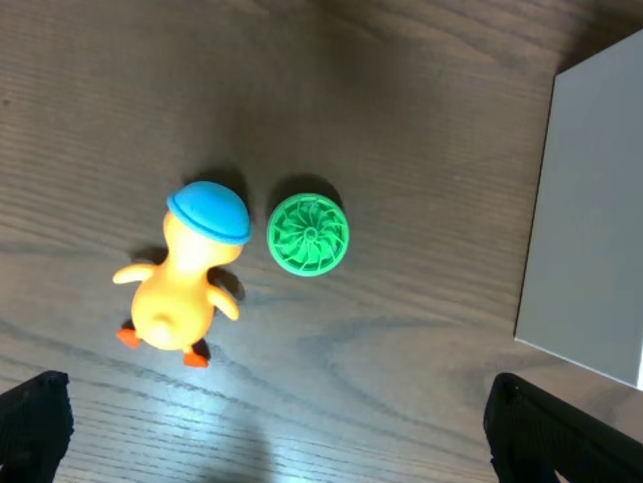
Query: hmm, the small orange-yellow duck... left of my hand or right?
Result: left
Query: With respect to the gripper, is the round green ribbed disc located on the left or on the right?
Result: right
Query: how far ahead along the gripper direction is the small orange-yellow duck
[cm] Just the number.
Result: 14.3
